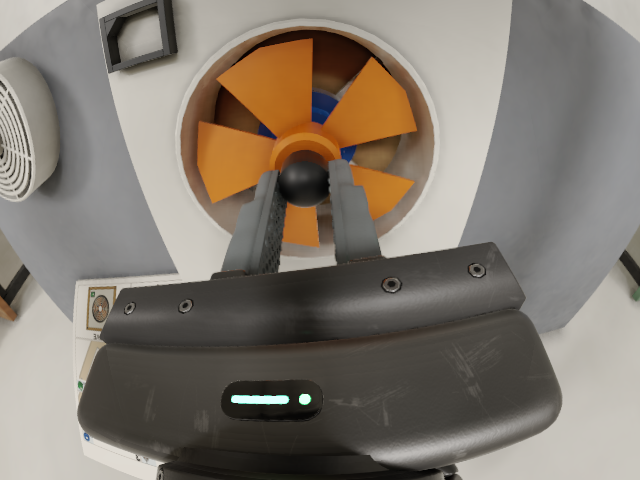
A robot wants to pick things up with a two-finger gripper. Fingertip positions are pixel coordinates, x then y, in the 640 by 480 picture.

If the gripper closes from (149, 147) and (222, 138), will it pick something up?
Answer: No

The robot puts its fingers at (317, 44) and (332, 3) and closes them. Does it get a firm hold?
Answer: Yes

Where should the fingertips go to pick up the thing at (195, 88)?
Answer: [[326, 3], [333, 52]]

